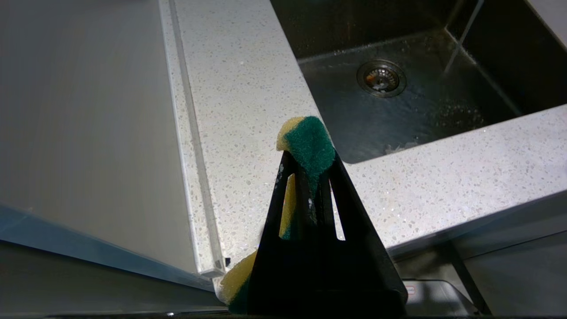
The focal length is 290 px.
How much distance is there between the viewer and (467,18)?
70.7 centimetres

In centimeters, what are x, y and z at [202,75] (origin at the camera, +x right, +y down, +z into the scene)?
(-11.7, -12.6, 40.8)

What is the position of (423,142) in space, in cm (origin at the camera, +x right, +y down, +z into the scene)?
(30.6, -4.6, 62.6)

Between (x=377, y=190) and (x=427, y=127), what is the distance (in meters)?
0.395

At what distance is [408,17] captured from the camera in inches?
27.83

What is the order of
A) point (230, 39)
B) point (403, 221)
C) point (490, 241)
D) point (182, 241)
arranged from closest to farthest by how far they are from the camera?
point (182, 241), point (403, 221), point (230, 39), point (490, 241)

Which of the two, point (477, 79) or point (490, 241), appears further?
point (490, 241)

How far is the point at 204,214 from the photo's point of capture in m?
0.280

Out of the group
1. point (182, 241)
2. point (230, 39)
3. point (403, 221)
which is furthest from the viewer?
point (230, 39)

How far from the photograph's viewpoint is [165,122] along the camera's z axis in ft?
0.935

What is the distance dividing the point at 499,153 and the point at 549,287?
0.669 meters

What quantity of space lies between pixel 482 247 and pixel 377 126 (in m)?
0.619

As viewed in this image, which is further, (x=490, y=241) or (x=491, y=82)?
(x=490, y=241)

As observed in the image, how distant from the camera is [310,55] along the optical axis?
71.3cm

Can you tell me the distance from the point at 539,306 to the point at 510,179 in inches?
28.62

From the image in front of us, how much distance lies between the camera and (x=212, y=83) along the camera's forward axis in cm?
40.3

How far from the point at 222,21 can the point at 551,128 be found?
0.492 metres

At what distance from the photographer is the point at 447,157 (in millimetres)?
349

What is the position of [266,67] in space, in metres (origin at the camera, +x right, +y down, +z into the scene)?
(-0.026, -0.141, 0.420)

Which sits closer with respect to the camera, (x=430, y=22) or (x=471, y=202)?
(x=471, y=202)

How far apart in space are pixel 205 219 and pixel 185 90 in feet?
0.567

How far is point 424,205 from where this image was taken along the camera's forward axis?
323mm

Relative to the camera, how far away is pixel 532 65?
554 mm
